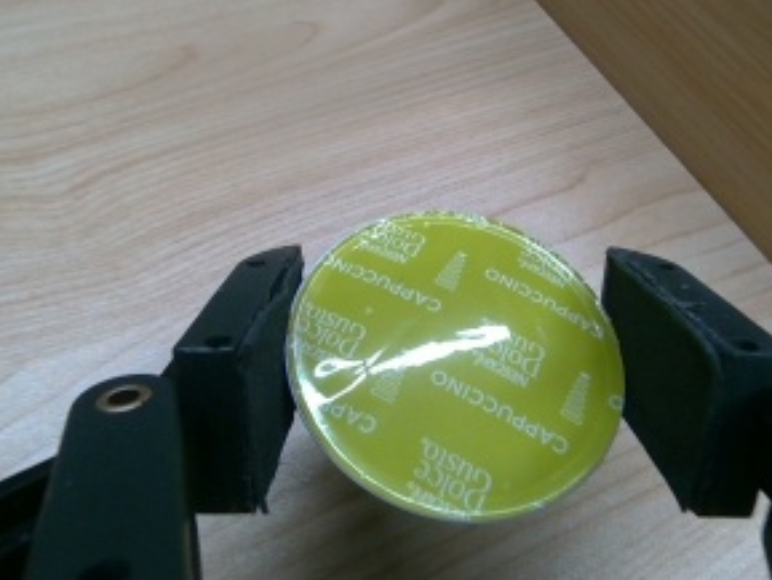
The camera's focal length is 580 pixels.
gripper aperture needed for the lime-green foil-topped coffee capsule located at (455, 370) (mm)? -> Something like 45 millimeters.
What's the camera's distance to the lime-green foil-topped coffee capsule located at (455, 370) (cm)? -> The camera is 8 centimeters from the lime-green foil-topped coffee capsule located at (455, 370).
